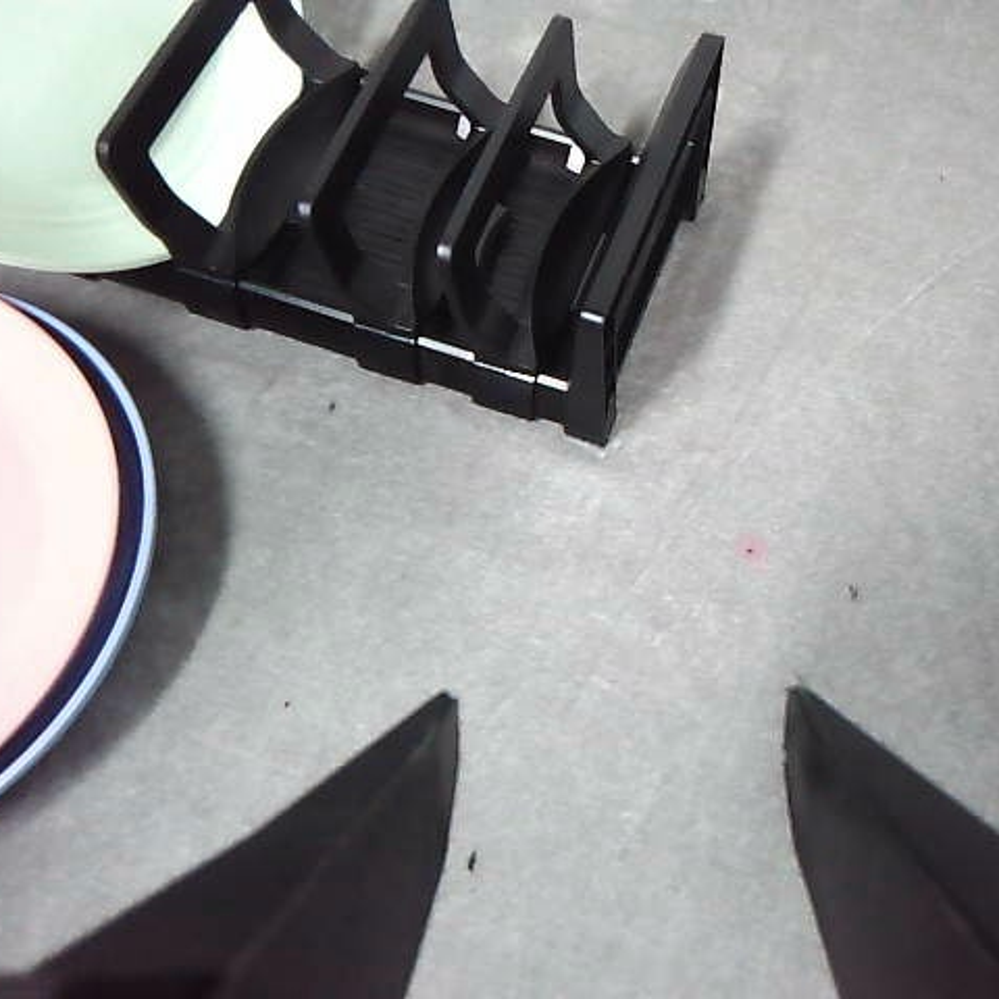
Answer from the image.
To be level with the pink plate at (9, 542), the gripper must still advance 18.7 centimeters.
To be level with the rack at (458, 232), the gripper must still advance 18.0 centimeters.
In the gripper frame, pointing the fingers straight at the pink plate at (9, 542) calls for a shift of 20.6 centimeters left and 5.7 centimeters down.
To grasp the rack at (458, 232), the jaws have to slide left.
